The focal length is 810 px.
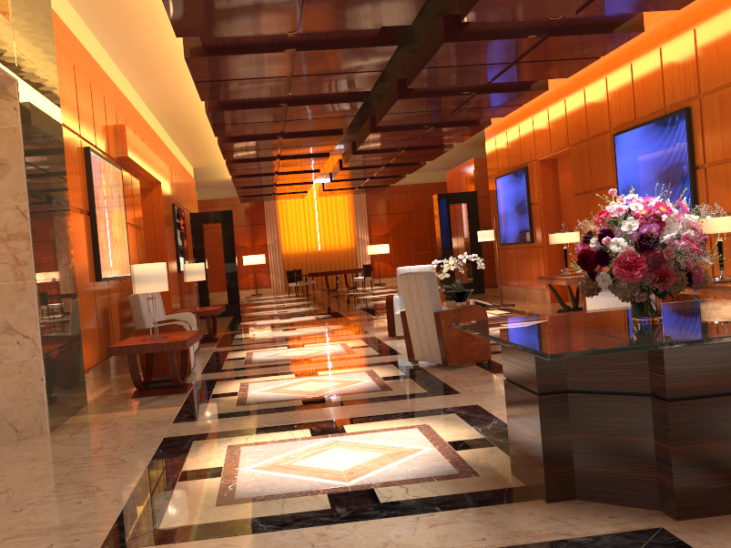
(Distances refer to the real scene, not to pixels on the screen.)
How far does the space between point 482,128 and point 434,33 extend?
616cm

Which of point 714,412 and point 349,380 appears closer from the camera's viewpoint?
point 714,412

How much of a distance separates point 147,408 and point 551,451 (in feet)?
14.4

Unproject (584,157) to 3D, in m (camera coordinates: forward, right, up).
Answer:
(12.65, 3.42, 1.81)

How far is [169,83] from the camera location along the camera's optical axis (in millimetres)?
12845

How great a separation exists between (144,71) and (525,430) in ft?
32.2

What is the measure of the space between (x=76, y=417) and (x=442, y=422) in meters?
3.30

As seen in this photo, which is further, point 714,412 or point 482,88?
point 482,88

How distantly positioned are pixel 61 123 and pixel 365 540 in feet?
18.2

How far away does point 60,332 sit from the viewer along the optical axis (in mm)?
6752

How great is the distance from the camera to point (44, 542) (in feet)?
11.9

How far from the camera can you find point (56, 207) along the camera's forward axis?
699cm

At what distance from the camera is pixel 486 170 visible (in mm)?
21647

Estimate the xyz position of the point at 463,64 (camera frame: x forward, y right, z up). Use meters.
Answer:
(9.36, 1.14, 2.43)

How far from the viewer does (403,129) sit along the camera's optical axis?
46.3 feet

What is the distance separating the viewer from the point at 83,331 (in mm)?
7815

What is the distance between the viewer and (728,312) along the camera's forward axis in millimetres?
3985

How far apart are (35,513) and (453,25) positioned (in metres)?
6.24

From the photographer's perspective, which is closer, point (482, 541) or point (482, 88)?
point (482, 541)

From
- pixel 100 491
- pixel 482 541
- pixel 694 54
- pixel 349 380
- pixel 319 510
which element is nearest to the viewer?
pixel 482 541

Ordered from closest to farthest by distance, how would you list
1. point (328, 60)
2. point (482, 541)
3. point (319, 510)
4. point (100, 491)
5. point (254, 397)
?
point (482, 541) → point (319, 510) → point (100, 491) → point (254, 397) → point (328, 60)

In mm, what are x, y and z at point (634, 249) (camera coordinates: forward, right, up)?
(3736, 1235, 111)

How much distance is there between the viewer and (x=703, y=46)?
360 inches
